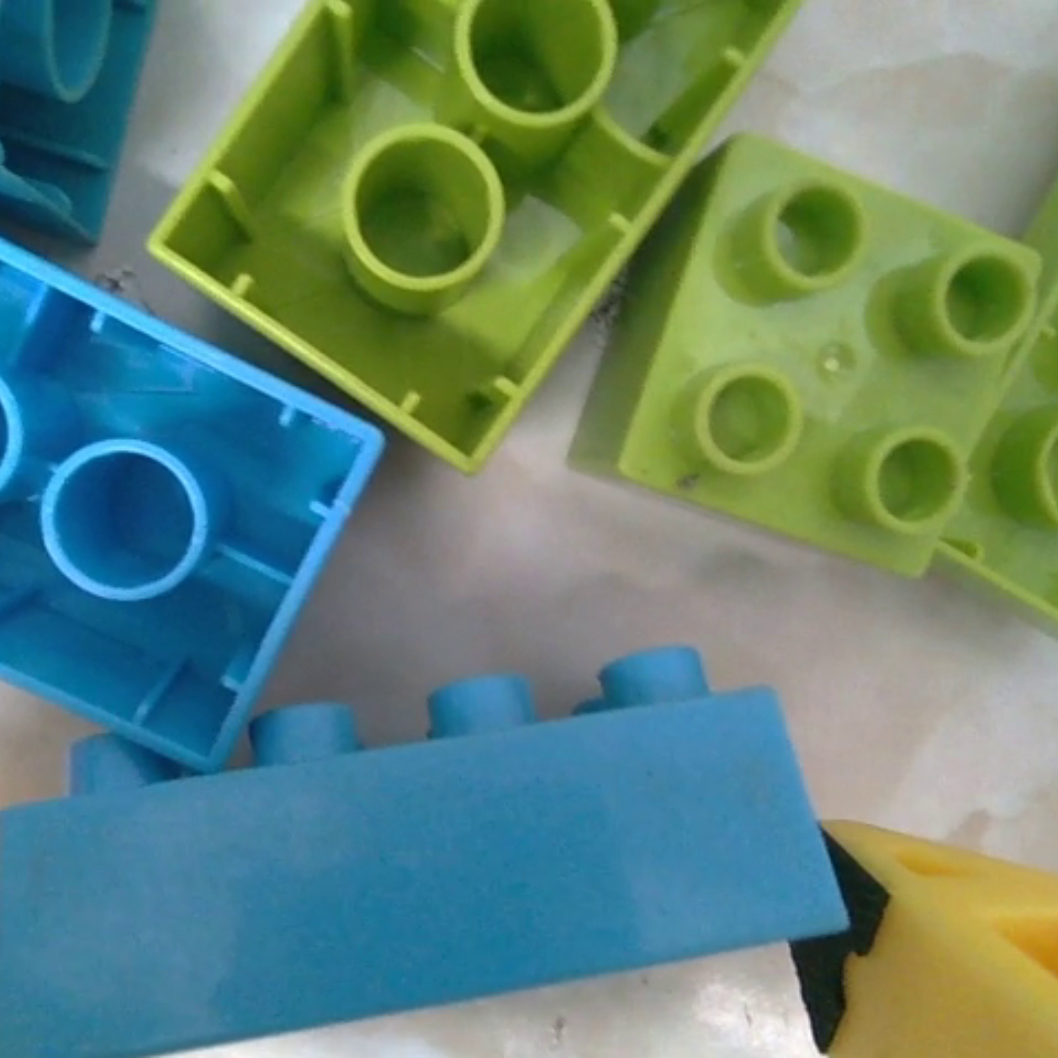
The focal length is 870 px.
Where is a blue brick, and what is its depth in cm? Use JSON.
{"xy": [58, 65], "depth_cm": 7.2}
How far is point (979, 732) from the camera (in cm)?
10.3
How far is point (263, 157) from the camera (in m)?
0.077
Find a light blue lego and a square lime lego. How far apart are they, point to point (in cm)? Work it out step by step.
Light blue lego: at (332, 882), depth ≈ 6.7 cm
Square lime lego: at (802, 372), depth ≈ 7.6 cm
Offset in the image plane ≈ 5.8 cm
Depth offset = 7.6 − 6.7 = 0.9 cm
Total distance = √(offset in the image plane² + depth offset²) = √(5.8² + 0.9²) = 5.9 cm
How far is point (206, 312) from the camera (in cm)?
9.0
